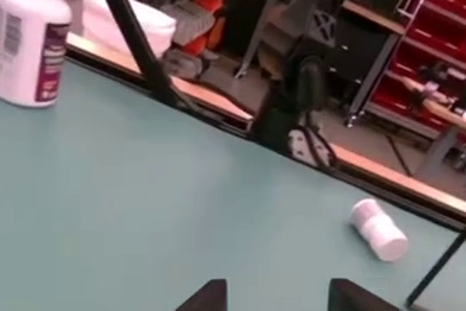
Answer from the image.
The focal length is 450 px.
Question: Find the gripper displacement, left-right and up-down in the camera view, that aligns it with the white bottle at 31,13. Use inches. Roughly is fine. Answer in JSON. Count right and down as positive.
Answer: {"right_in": -7, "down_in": -3}

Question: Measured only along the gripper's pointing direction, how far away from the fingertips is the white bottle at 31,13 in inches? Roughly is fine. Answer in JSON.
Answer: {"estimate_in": 13}

